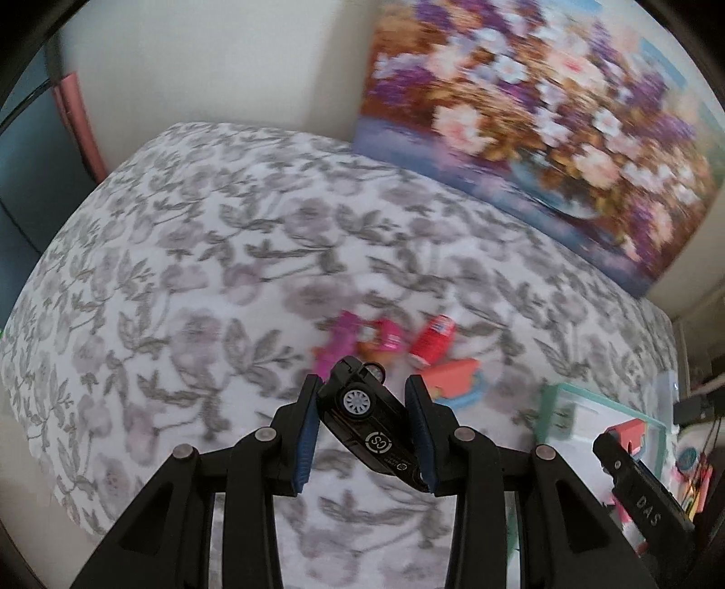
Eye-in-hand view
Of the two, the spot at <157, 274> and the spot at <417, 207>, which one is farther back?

spot at <417, 207>

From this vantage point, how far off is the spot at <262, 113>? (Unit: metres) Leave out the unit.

0.434

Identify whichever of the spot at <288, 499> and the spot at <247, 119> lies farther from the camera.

spot at <247, 119>

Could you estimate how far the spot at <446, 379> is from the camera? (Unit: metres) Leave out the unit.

0.222

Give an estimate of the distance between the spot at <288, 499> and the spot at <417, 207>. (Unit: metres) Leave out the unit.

0.356

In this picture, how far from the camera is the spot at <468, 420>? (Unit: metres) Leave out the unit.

0.227

